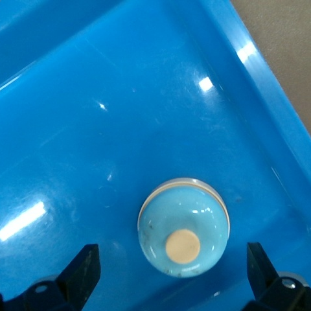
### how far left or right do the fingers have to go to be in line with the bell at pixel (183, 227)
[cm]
Right: 0.7cm.

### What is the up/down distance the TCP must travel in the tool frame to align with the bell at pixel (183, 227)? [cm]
Up: 2.0cm.

